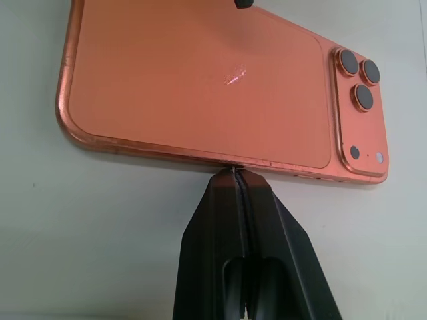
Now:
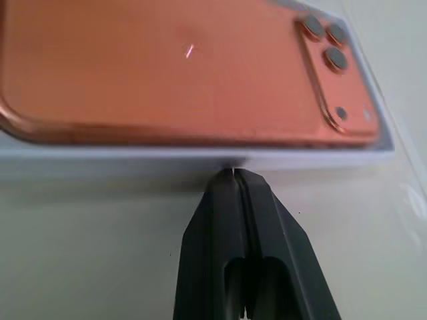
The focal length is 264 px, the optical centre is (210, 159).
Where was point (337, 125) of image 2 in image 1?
moved
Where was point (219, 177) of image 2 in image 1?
on the gripper
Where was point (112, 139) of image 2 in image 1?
moved
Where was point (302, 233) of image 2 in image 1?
on the gripper
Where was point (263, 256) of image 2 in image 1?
on the gripper
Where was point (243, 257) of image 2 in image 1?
on the gripper
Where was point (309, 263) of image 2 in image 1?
on the gripper
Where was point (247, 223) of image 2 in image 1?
on the gripper
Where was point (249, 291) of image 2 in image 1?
on the gripper
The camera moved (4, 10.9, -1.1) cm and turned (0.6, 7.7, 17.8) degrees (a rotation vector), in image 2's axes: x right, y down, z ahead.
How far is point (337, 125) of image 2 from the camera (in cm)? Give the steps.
In image 1: it moved, so can't triangulate
Depth by eye ≈ 11.0 cm
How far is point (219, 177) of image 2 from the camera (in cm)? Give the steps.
In image 1: it moves with the camera, so can't triangulate
Depth by eye ≈ 7.8 cm
